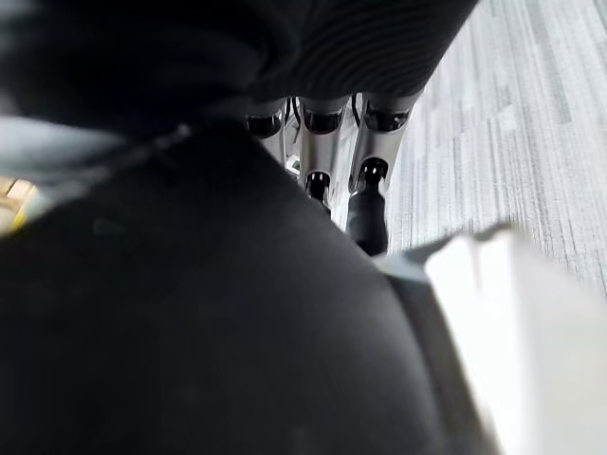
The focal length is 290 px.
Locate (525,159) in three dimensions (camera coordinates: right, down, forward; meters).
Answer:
(0.486, -0.171, 0.598)

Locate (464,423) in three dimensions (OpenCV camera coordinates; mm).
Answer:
(45, 49, 76)

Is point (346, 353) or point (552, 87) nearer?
point (346, 353)

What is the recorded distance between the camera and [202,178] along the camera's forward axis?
6.0cm

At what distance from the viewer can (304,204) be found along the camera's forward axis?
72mm

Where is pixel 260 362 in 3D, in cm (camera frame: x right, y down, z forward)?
(-0.6, 2.2, 5.0)

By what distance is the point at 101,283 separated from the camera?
0.048 meters

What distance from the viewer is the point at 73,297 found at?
4.5cm

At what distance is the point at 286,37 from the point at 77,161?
1.73 inches

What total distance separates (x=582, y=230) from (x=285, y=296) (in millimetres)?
650

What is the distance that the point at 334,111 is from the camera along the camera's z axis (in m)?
0.106

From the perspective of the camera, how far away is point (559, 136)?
0.556 meters

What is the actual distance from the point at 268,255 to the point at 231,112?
0.101 ft

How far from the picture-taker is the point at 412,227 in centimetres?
81.0

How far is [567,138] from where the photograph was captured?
0.542 meters

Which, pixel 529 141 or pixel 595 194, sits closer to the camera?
pixel 595 194

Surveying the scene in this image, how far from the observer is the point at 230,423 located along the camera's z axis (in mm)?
44

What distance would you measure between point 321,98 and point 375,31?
0.019m

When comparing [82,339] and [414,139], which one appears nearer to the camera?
[82,339]

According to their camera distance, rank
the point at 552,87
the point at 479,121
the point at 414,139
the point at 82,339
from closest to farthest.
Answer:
the point at 82,339 → the point at 552,87 → the point at 479,121 → the point at 414,139

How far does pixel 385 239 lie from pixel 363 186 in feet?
0.094

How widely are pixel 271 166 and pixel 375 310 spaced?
0.045m

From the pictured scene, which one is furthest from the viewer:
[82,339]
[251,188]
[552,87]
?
[552,87]
